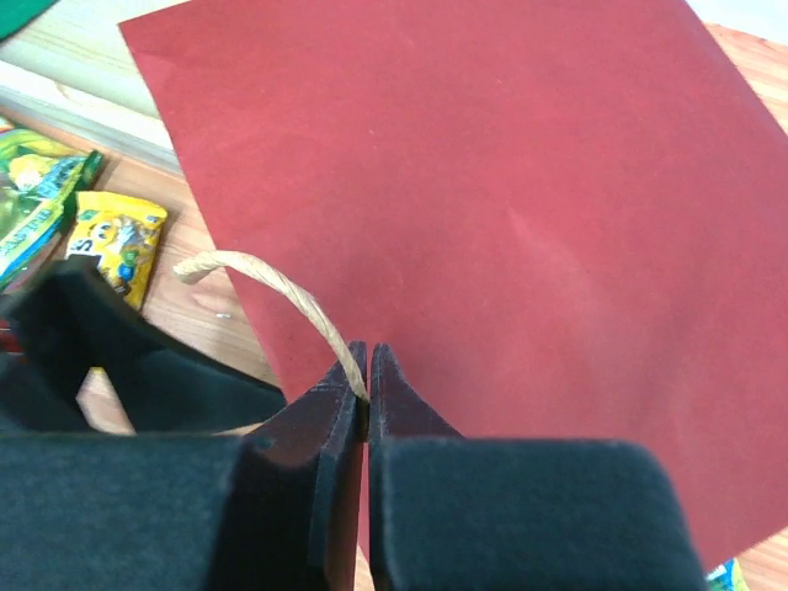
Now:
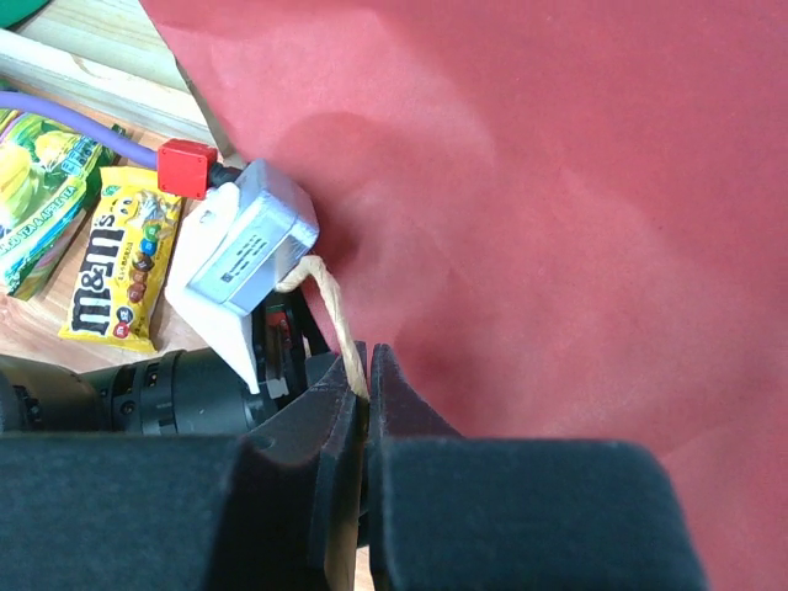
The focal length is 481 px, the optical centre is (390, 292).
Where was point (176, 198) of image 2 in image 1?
[155, 224]
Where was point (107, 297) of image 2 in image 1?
hidden
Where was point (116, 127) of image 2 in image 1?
[95, 153]
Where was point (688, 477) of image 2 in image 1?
hidden
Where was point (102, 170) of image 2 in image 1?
[79, 194]
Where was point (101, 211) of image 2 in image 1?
[78, 235]
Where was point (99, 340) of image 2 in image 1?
hidden
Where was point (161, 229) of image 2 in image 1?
[140, 254]
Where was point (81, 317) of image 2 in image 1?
hidden
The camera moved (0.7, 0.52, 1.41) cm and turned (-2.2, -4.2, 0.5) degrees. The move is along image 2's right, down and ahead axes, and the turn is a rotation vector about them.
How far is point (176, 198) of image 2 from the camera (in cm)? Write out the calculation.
Same point in image 1: (155, 224)
Lens distortion: small
With the camera's turn undone = (155, 224) rotated by (2.2, 4.2, -0.5) degrees = (195, 209)
Parallax in x = 195 − 176 = 19 px
Pixels from centre = 195 − 390 = -195 px
Depth = (focal length × move right − pixels from centre × move ahead) ÷ parallax = (481 × 0.7 − (-195) × 1.41) ÷ 19 = (336.7 − (-274.95)) ÷ 19 = 611.65 ÷ 19 = 32.2 cm
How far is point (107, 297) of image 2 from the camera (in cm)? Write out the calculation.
Same point in image 1: hidden, so can't triangulate
Depth ≈ 30.6 cm
